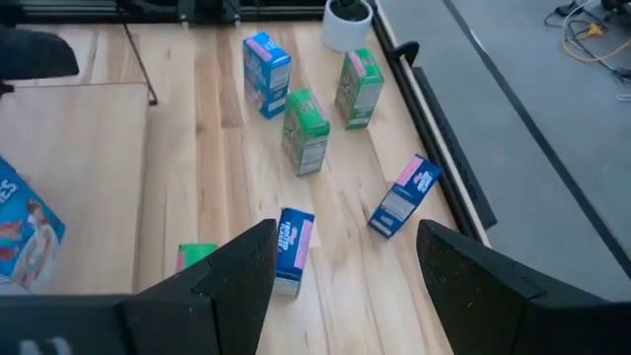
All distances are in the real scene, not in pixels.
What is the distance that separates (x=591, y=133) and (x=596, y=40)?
3.810ft

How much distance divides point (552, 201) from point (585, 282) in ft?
1.414

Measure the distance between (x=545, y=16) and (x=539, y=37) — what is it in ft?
1.202

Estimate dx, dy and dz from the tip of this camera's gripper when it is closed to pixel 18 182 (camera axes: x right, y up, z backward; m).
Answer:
(-0.255, 0.016, -0.147)

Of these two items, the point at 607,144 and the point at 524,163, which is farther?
the point at 607,144

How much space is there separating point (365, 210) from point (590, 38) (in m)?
3.266

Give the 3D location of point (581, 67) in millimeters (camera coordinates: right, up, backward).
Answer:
(1996, 859, -2413)

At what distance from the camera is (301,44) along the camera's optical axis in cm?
70.3

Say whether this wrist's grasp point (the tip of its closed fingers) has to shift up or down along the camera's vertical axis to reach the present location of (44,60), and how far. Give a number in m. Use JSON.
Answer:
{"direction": "up", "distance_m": 0.090}

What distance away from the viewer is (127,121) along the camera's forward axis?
49.3 centimetres

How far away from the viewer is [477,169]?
1.771 meters

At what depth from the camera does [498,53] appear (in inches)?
92.95

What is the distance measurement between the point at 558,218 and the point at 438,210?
1559 millimetres

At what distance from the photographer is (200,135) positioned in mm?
551

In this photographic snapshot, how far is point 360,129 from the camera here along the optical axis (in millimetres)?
602

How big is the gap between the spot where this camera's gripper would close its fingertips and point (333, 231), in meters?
0.390

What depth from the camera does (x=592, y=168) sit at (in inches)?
74.42

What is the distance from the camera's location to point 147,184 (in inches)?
19.34

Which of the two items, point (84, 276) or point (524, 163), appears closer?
point (84, 276)

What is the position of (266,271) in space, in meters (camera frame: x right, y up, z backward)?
(-0.015, -0.026, -0.091)

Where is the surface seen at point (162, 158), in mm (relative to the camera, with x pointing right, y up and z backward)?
(-256, 35, -518)

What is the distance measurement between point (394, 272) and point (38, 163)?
0.528 meters

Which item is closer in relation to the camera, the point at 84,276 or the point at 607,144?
the point at 84,276

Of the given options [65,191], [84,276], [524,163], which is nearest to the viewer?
[84,276]

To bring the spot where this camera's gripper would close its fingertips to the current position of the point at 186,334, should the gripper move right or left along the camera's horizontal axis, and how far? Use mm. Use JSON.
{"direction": "left", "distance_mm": 31}

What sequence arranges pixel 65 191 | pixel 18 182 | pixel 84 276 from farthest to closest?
pixel 65 191, pixel 84 276, pixel 18 182

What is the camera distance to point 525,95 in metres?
2.160
